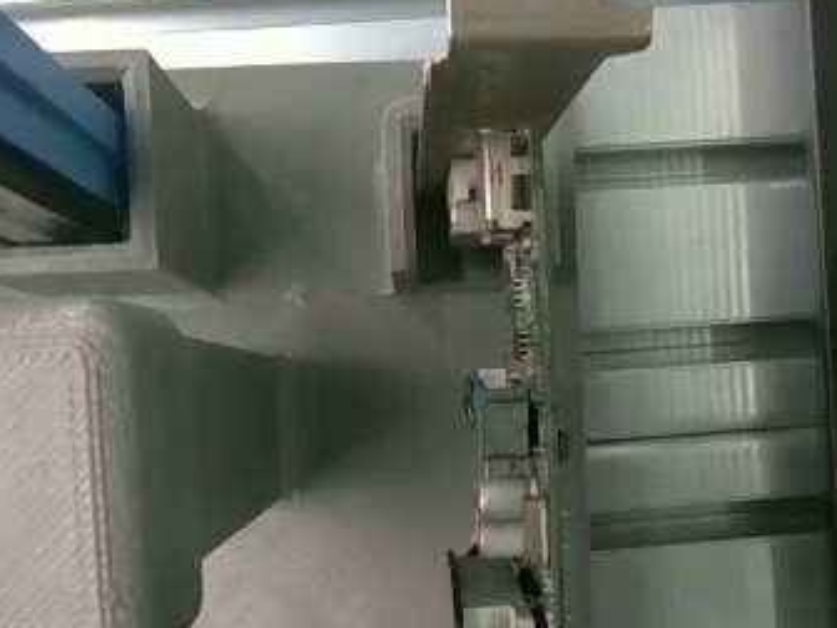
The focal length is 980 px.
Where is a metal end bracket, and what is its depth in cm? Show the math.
Location: (534, 28)
Edges: (449, 48), (641, 48)
Size in pixels = 641 − 449 = 192 px
Real size ≈ 1.8 cm
Depth = focal length × real size ÷ size in pixels = 980 × 1.8 ÷ 192 = 9.2 cm
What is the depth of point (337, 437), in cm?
21.2
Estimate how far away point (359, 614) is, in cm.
21.3
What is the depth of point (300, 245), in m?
0.210
